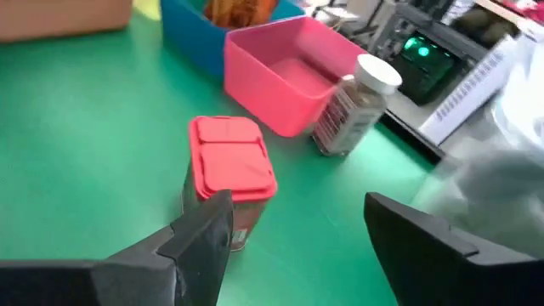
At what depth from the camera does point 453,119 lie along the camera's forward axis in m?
1.571

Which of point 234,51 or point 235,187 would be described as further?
point 234,51

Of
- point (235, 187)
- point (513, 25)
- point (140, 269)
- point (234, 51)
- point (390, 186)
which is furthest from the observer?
point (513, 25)

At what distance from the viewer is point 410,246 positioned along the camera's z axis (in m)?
0.076

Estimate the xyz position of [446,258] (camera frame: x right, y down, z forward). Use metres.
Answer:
(0.038, 0.024, 0.062)

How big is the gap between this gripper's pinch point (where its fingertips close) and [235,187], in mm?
53

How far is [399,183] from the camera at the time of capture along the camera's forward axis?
13.10 inches

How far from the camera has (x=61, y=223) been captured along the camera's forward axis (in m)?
0.187

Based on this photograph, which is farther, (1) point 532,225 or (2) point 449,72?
(2) point 449,72

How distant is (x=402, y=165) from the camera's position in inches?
14.14

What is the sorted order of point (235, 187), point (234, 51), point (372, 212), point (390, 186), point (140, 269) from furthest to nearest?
point (390, 186) > point (234, 51) > point (235, 187) > point (372, 212) > point (140, 269)

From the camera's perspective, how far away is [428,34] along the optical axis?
235.6cm

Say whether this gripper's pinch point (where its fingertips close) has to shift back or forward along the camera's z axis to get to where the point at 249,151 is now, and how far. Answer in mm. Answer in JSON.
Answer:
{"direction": "forward", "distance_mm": 60}

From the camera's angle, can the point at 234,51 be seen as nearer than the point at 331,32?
Yes

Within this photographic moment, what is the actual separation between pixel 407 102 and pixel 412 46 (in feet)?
1.610

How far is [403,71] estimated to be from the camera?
8.309 feet

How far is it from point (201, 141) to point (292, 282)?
12.8cm

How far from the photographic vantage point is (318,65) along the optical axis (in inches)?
17.19

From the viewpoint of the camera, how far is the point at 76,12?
0.295 m

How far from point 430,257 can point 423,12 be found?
3027 millimetres

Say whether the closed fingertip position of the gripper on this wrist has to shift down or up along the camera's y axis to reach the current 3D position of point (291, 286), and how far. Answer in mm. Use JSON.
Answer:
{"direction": "down", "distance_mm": 81}

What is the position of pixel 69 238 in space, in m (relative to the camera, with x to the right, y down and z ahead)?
(-0.138, 0.056, 0.182)

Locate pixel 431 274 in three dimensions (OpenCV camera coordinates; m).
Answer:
(0.038, 0.030, 0.068)

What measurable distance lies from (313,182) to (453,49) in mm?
2554

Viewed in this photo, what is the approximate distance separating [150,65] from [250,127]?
8.44 inches

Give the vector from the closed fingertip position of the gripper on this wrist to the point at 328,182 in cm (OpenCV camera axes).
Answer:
(4.4, 1.1, 18.6)

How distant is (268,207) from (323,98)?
0.121 m
